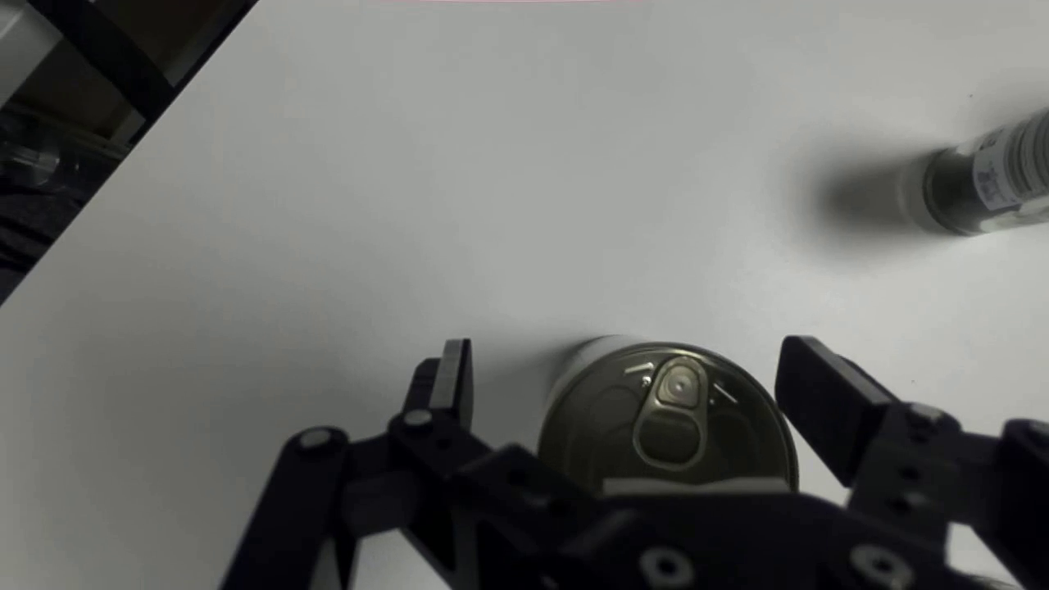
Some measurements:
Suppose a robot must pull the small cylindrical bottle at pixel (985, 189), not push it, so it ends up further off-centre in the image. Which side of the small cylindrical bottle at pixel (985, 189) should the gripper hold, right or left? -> right
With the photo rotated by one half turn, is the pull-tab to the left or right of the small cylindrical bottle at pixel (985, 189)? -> right
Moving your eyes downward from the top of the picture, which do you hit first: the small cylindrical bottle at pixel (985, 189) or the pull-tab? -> the small cylindrical bottle
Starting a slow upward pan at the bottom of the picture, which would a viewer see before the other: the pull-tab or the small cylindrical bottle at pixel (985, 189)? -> the pull-tab
